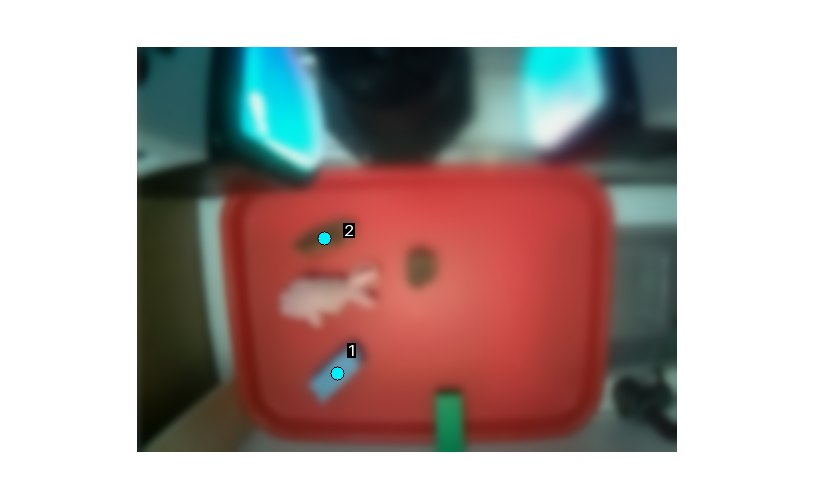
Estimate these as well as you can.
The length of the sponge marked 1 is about 67 mm.
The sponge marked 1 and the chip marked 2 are 138 mm apart.
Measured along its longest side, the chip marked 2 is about 66 mm.
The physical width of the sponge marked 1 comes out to 27 mm.
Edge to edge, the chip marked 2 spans 26 mm.
